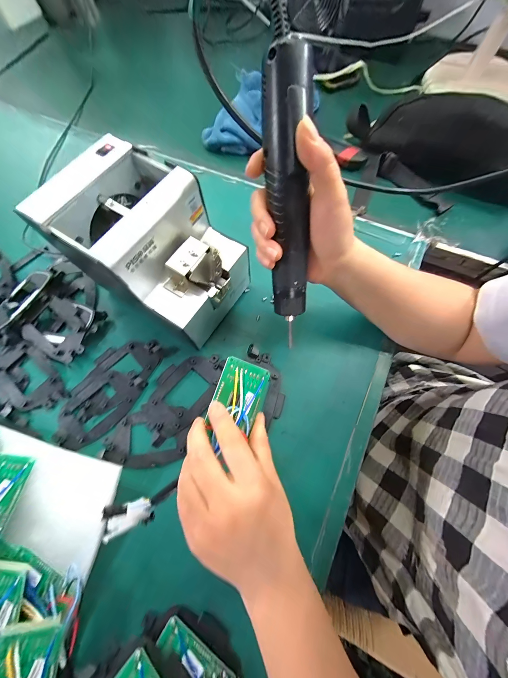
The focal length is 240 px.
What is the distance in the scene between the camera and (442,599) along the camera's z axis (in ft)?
0.704

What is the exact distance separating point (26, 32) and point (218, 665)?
129.9 centimetres

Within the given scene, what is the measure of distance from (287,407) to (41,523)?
0.287 m

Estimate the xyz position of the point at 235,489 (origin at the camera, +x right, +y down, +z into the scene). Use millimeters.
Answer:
(-13, 106, 170)

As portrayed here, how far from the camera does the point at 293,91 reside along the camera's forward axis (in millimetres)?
168

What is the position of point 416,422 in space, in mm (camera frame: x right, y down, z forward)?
(231, 118, 341)

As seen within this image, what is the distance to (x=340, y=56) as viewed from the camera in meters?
0.574

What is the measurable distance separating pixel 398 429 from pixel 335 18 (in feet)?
3.117

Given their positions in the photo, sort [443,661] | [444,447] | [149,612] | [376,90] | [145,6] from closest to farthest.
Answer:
[443,661], [149,612], [444,447], [376,90], [145,6]

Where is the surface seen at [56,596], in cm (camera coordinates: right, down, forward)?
(-18.6, 24.1, 22.5)

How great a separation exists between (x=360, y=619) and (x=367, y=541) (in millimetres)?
261

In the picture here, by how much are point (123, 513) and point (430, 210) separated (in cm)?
56.7

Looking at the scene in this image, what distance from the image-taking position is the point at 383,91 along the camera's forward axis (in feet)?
1.663

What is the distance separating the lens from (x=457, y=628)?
0.191 m

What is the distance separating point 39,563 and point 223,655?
0.640 feet

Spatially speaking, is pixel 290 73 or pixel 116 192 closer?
pixel 290 73

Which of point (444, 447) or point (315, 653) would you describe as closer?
point (315, 653)

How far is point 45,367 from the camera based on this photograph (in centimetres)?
31.7

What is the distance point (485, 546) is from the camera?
7.74 inches

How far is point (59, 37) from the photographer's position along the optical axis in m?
0.642

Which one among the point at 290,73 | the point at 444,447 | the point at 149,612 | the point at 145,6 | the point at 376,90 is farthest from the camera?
the point at 145,6

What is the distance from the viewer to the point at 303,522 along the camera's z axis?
255 millimetres

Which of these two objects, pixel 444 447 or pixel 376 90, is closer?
pixel 444 447
